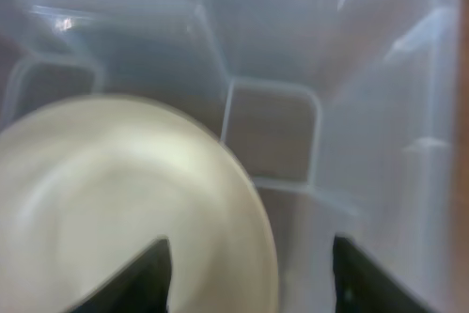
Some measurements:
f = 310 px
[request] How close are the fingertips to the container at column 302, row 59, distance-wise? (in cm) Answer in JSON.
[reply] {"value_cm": 19.7}
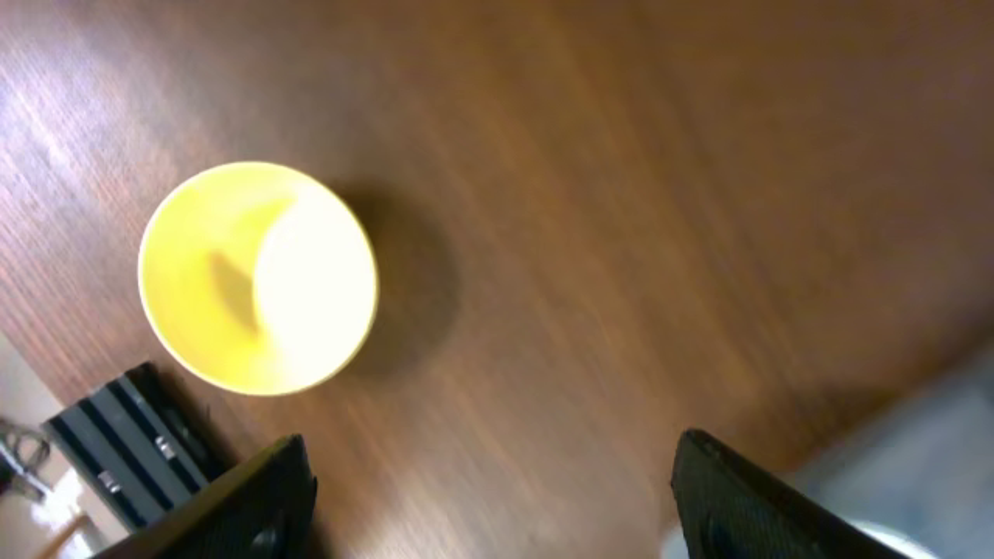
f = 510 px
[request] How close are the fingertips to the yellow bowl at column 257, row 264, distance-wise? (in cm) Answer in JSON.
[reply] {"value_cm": 25.3}
